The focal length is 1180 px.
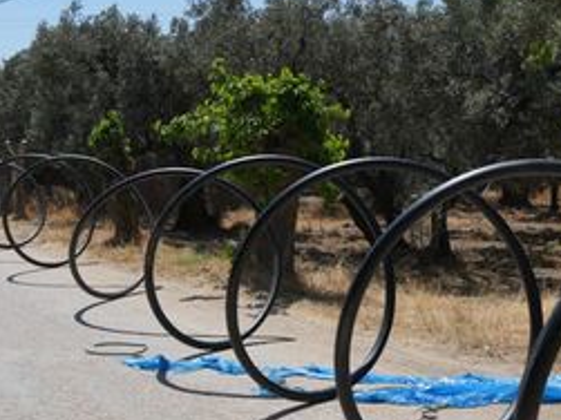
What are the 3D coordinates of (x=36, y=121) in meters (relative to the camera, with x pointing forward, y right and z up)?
(26.23, -5.46, 1.98)

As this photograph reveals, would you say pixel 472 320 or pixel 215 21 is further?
pixel 215 21

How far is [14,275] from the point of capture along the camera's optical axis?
14.7m

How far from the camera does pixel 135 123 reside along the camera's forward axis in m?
24.6

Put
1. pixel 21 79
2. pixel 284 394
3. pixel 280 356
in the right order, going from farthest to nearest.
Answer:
pixel 21 79
pixel 280 356
pixel 284 394

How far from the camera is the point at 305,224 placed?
2739cm

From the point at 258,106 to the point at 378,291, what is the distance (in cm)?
251

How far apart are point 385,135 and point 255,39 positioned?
4079 millimetres

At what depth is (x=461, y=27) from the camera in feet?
62.0

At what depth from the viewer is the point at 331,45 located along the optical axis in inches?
851

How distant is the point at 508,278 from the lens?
62.3 ft

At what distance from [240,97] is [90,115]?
39.6ft

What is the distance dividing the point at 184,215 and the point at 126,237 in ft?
18.9

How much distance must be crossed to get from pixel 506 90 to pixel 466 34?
1.31m

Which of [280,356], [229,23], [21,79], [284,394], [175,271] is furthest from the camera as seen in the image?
[21,79]

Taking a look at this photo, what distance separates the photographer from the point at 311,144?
13.4 meters

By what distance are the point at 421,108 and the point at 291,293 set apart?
6886mm

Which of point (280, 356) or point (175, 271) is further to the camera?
point (175, 271)

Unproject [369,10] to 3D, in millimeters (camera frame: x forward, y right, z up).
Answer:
(21528, 1611, 3619)

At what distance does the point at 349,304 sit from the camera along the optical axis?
18.1 ft

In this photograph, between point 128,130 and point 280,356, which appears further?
point 128,130

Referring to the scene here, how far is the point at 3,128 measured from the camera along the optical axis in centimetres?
3177

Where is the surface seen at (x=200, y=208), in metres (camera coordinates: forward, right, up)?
(24.06, -1.65, 0.02)
